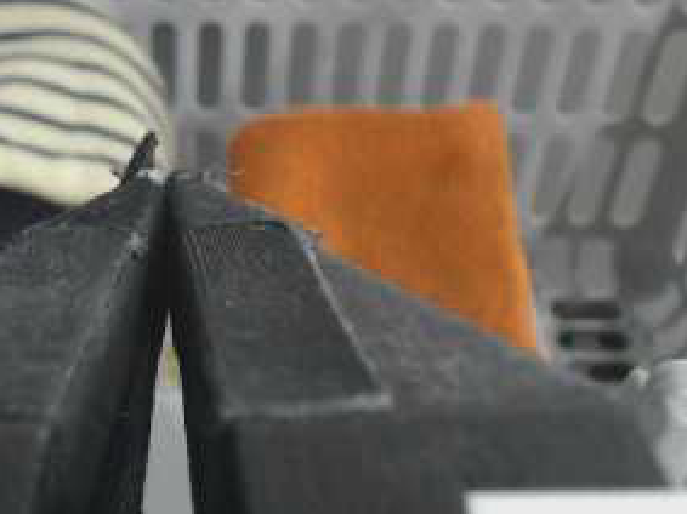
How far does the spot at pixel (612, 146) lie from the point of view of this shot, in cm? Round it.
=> 55 cm
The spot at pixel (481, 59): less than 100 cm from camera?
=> Yes
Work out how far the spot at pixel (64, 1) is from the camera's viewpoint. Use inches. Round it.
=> 18 in
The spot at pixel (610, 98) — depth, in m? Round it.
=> 0.54 m
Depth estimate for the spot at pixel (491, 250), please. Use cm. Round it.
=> 42 cm
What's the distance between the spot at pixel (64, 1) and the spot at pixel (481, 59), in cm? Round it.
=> 15 cm
